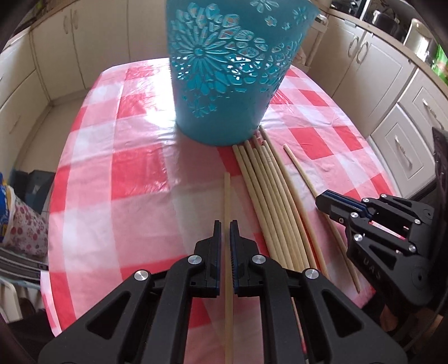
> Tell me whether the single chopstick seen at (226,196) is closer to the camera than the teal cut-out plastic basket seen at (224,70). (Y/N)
N
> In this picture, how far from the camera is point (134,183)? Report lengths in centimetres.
14.0 cm
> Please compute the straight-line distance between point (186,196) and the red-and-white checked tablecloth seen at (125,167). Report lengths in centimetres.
6.7 cm
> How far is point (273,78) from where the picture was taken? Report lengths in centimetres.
11.5 cm
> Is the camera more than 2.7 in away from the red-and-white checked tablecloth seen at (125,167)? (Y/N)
Y
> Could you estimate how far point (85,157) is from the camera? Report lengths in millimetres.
142 mm
